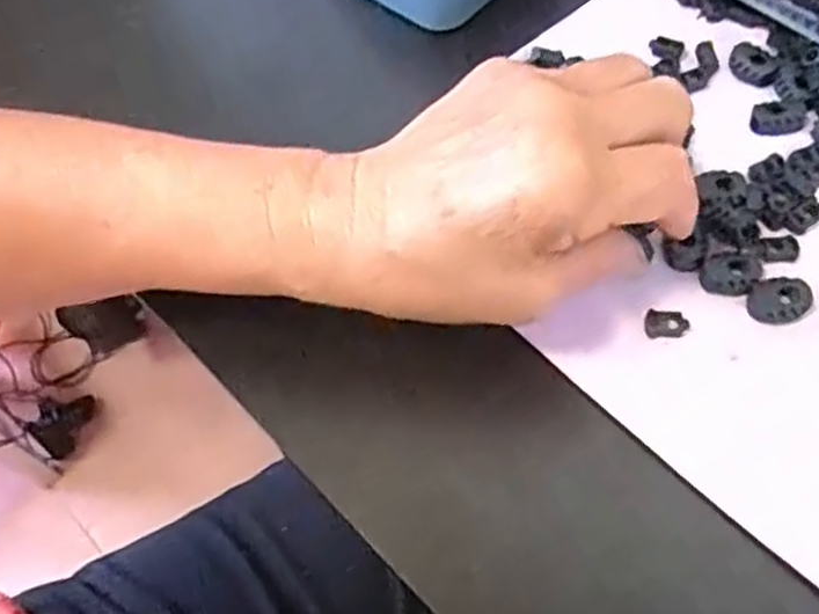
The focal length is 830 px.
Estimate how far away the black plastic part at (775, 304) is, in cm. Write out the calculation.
Endpoints: (745, 301), (813, 301)
True size ≈ 2.5 cm
Size in pixels = 813 - 745 = 68 px
Depth = focal length · true size / size in pixels = 830 · 2.5 / 68 = 30.5 cm
